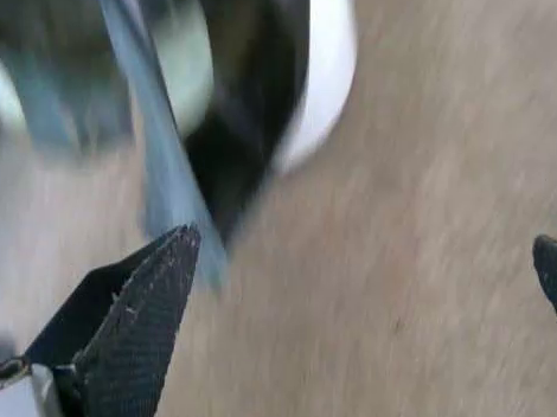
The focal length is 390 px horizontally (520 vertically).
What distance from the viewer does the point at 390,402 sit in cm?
31.5

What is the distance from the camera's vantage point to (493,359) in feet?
0.959

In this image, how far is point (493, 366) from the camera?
0.954 ft

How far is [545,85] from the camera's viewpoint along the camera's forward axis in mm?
339

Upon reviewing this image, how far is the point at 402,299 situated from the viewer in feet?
1.101

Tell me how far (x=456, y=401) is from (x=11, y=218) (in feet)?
1.989

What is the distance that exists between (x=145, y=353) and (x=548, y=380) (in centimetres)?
31.0

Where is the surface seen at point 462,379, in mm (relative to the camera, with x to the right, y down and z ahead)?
(151, 105, 297)

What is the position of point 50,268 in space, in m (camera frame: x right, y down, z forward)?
(-0.293, 0.059, 0.522)

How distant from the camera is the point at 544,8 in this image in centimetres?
36.1

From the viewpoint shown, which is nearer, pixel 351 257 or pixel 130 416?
pixel 130 416

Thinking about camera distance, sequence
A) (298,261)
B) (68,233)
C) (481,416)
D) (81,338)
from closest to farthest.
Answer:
(81,338)
(481,416)
(298,261)
(68,233)

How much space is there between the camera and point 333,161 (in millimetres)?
404

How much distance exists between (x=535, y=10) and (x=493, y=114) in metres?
0.097

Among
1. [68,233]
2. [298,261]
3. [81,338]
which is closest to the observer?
[81,338]

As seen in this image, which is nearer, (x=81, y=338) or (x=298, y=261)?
(x=81, y=338)

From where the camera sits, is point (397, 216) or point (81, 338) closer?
point (81, 338)

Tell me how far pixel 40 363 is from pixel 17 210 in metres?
0.605

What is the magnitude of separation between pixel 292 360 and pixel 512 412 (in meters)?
0.189

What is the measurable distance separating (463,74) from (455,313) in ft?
0.602

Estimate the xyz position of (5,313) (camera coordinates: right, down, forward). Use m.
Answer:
(-0.353, 0.103, 0.528)

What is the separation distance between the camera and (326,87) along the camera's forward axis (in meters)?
0.381

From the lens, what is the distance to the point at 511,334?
29.2cm
